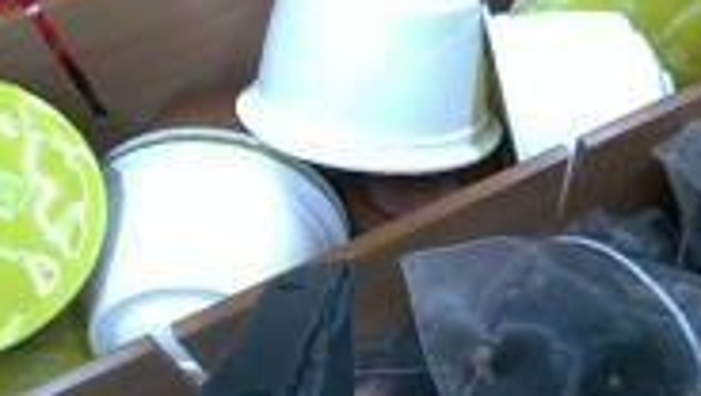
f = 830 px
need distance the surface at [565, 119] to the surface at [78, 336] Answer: Taking depth into account, the surface at [565, 119] and the surface at [78, 336] are 3.8 inches apart.
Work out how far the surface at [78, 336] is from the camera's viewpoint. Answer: The image puts the surface at [78, 336] at a depth of 6.1 inches.
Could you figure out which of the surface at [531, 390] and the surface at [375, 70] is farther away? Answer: Ranking the surface at [531, 390] and the surface at [375, 70] by depth, the farther comes out as the surface at [375, 70].
